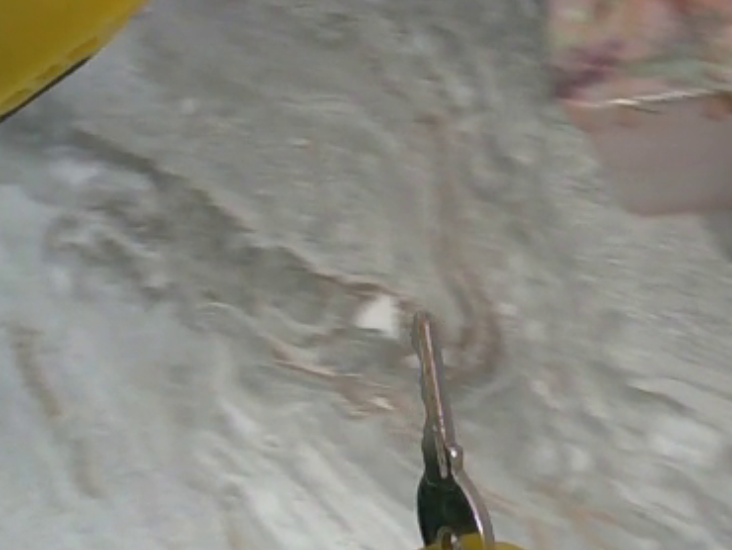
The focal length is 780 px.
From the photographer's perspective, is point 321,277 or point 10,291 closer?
point 321,277

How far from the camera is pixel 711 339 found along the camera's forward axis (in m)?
0.26

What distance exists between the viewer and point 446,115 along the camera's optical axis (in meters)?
0.35

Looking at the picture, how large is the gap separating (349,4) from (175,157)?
0.12 m

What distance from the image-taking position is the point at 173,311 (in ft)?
1.27

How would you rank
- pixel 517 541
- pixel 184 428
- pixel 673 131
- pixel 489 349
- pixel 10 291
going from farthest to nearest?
pixel 10 291 > pixel 184 428 > pixel 489 349 > pixel 517 541 > pixel 673 131

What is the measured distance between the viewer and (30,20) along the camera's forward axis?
20.5 cm

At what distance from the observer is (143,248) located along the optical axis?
412mm

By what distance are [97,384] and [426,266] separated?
0.598 feet

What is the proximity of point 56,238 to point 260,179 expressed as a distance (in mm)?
136

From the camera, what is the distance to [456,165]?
335 millimetres

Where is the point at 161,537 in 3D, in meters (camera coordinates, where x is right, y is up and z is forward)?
(-0.090, -0.116, 0.348)

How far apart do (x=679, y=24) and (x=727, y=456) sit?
14.0 centimetres

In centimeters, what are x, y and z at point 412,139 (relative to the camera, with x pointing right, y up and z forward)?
(2.2, 6.1, 35.1)

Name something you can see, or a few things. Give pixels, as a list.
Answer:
- key (440, 426)

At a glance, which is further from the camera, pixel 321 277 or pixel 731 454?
pixel 321 277

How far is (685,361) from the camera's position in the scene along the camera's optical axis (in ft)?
0.86

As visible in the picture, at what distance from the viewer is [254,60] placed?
0.42 meters
